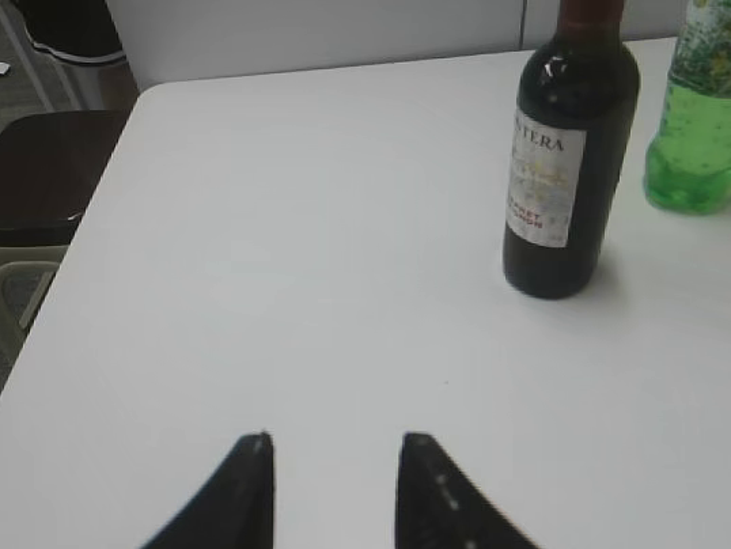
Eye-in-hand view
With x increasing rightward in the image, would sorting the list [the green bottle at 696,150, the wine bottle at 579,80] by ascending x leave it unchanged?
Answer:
No
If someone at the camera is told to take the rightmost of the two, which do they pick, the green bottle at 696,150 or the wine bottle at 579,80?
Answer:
The green bottle
